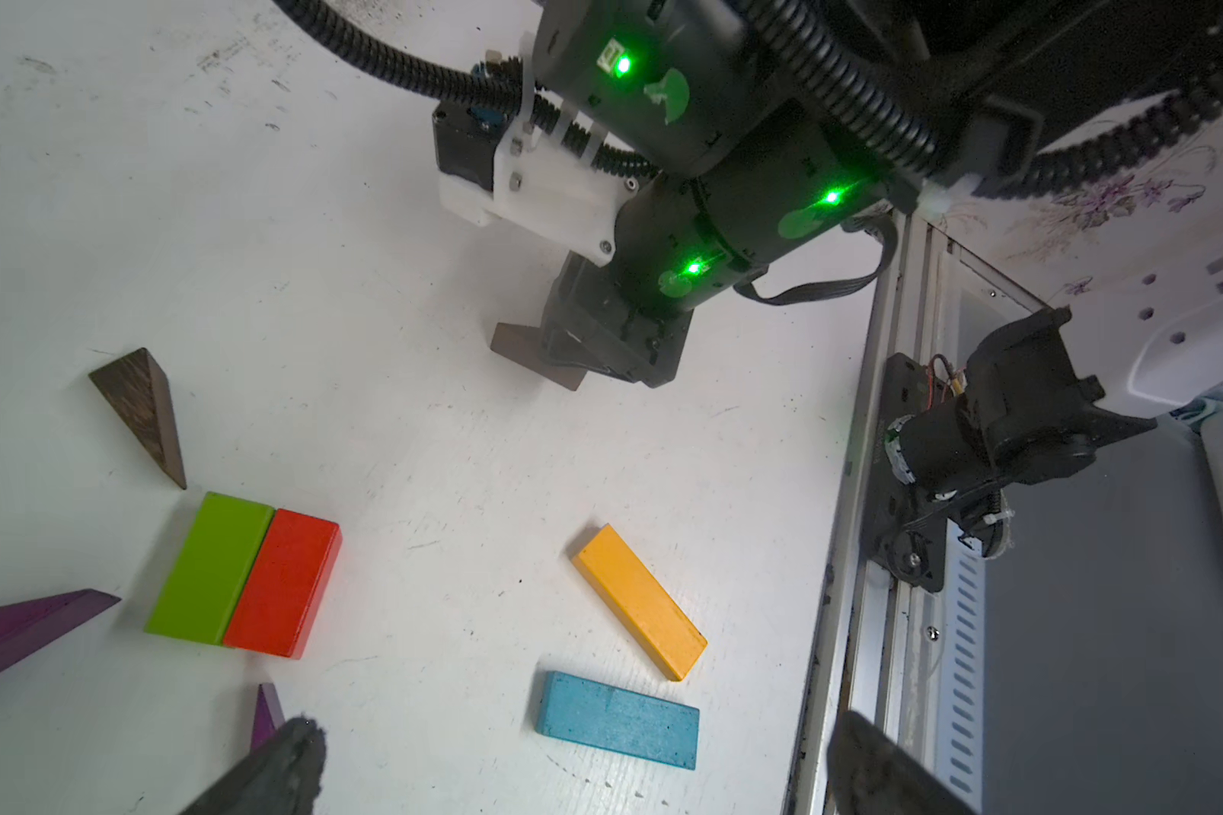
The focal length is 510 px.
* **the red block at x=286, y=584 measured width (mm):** 33
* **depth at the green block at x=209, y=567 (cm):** 22.9
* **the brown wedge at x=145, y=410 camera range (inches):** 9.8
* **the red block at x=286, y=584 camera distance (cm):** 23.6
